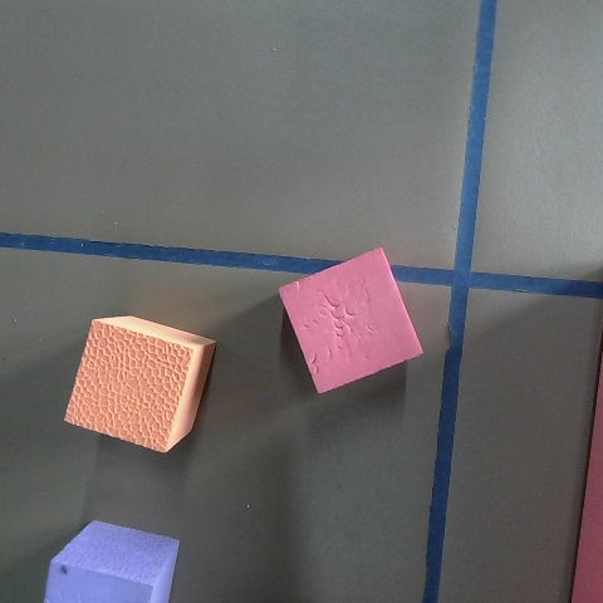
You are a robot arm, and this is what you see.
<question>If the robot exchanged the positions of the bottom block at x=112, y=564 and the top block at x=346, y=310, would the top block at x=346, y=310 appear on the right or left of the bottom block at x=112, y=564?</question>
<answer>left</answer>
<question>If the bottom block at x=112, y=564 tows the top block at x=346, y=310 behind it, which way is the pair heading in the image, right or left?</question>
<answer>left</answer>
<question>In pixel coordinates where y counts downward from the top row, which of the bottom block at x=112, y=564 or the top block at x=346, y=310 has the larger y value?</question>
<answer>the bottom block</answer>
